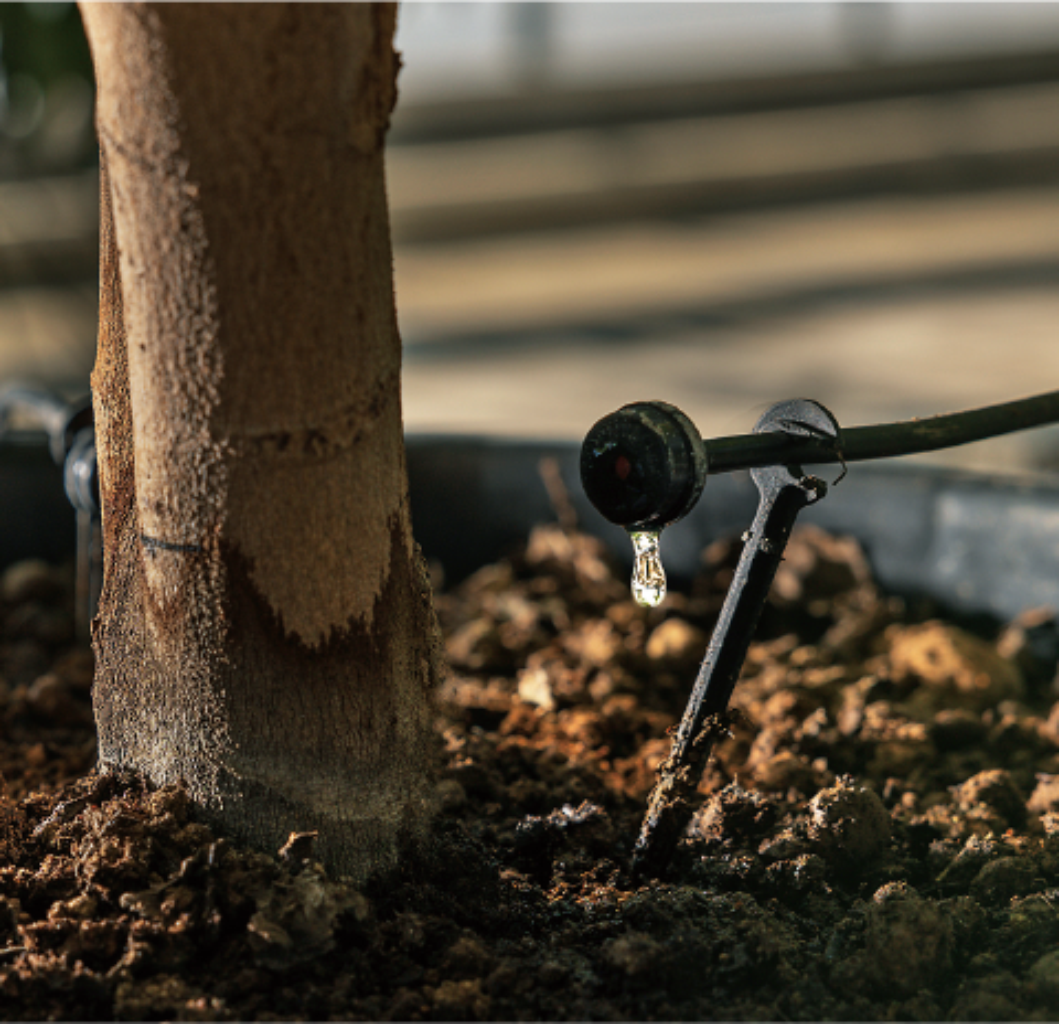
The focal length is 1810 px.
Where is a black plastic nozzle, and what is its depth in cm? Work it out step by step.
Position in the image: (643, 466)
Edges: (612, 521), (674, 407)
Apparent span = √((674 − 612)² + (521 − 407)²) = 130 px
Physical span ≈ 2.6 cm
Distance from the camera = focal length × physical span ÷ apparent span = 1810 × 2.6 ÷ 130 = 36.2 cm
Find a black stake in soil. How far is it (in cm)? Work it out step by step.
Position in the image: (731, 634)
Edges: (647, 872), (815, 404)
Apparent span = √((815 − 647)² + (872 − 404)²) = 497 px
Physical span ≈ 11.1 cm
Distance from the camera = focal length × physical span ÷ apparent span = 1810 × 11.1 ÷ 497 = 40.4 cm
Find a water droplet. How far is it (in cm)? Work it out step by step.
Position in the image: (647, 570)
Edges: (645, 530), (651, 605)
Apparent span = √((651 − 645)² + (605 − 530)²) = 75 px
Physical span ≈ 1.7 cm
Distance from the camera = focal length × physical span ÷ apparent span = 1810 × 1.7 ÷ 75 = 41.0 cm
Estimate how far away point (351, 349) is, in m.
0.372
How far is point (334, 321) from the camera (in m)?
0.367
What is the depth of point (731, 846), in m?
0.425
